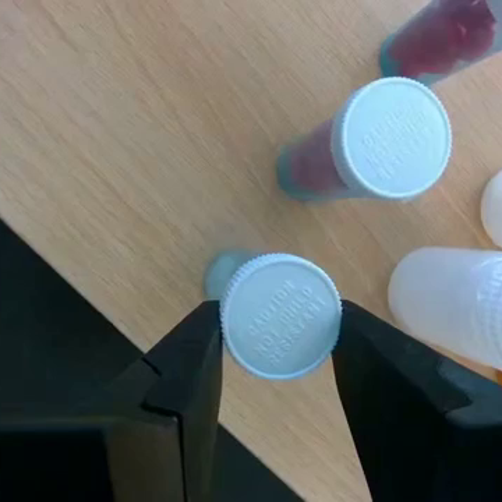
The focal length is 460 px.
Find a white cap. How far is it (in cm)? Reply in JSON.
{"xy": [282, 308], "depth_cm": 9.8}
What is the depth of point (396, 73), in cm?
15.6
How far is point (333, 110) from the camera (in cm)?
15.9
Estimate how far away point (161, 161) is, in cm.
14.9
